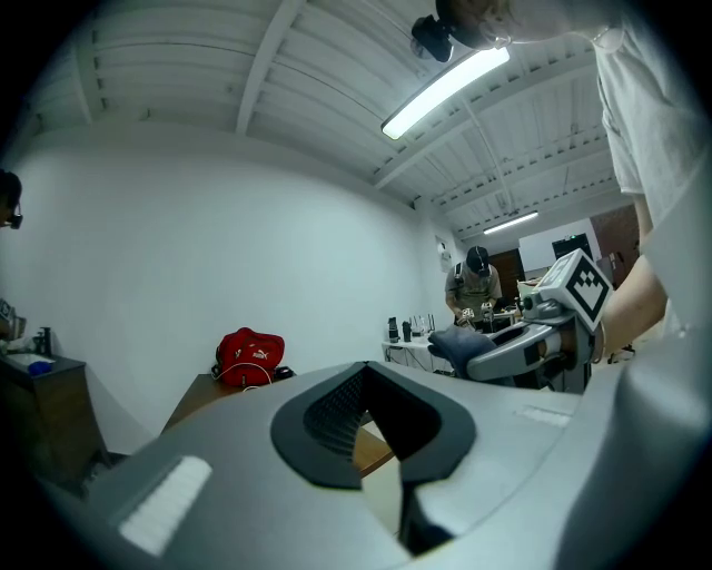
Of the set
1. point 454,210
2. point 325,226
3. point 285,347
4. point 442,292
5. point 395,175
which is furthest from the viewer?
point 454,210

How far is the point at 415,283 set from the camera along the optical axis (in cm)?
230.1

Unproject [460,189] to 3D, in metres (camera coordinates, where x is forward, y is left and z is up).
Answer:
(2.549, -1.797, 1.684)

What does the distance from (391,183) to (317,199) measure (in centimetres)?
143.9

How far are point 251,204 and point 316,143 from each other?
1.103 m

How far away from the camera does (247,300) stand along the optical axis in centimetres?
102.6

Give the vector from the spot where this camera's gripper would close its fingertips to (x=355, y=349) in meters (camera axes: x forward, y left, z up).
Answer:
(1.379, 0.053, -0.556)

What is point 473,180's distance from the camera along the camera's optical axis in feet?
7.552

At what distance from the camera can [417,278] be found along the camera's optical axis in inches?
92.80

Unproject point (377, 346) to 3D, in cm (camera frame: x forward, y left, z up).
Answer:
(166.0, -17.9, -65.7)

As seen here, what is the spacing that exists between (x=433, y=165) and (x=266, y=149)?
2155mm

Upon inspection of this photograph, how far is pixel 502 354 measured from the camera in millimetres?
132

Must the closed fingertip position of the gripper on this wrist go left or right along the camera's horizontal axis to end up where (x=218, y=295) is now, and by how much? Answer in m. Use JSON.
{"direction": "left", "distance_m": 0.940}

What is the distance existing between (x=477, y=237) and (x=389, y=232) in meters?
3.515

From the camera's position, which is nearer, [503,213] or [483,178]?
[483,178]

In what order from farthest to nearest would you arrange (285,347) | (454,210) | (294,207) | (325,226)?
(454,210)
(325,226)
(294,207)
(285,347)

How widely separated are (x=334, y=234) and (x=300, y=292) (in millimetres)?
667

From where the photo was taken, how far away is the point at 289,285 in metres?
1.235

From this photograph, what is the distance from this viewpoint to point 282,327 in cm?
113.9

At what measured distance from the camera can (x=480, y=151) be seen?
5.539 feet

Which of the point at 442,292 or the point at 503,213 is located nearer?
the point at 442,292

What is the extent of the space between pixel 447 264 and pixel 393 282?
1.306 metres

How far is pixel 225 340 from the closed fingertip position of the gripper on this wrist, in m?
1.015

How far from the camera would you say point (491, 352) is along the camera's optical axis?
0.489ft

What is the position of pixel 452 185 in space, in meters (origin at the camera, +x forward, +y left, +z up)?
(2.453, -1.584, 1.687)

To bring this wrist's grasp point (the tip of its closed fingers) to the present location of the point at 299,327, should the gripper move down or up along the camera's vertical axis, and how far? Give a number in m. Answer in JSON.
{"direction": "down", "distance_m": 0.291}

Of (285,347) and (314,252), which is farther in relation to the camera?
(314,252)
